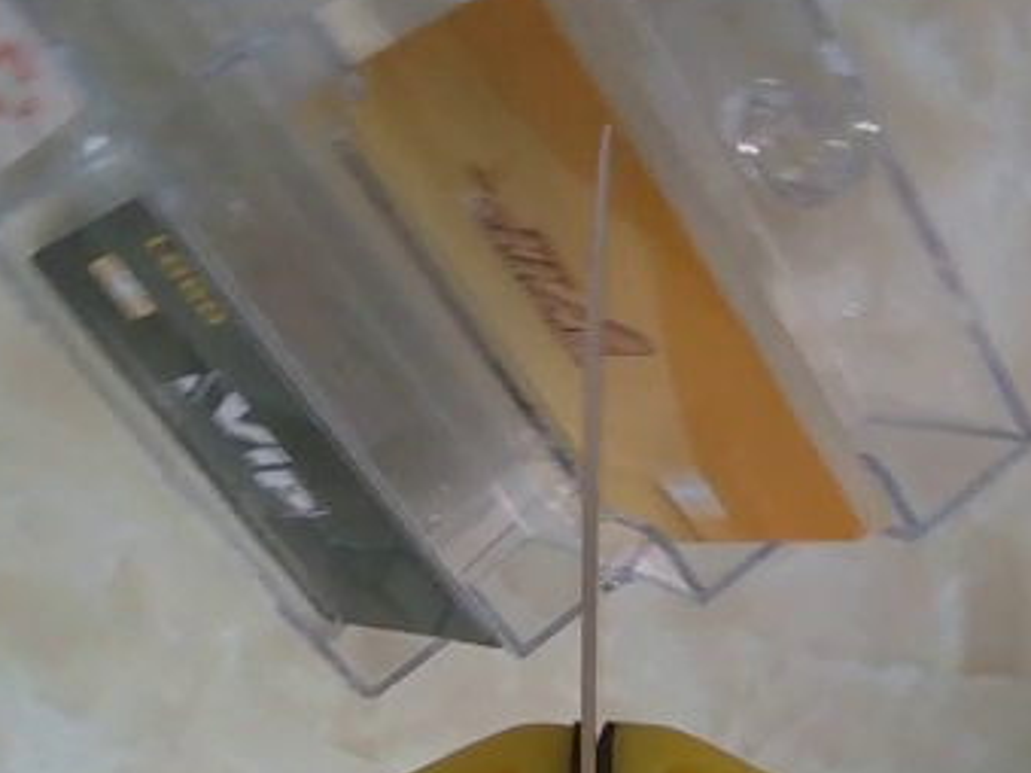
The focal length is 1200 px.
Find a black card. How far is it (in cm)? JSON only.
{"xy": [129, 281], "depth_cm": 18.5}
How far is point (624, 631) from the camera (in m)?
0.257
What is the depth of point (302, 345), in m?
0.175
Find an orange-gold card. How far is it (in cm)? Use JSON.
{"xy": [472, 123], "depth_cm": 15.3}
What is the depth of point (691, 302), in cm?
15.0
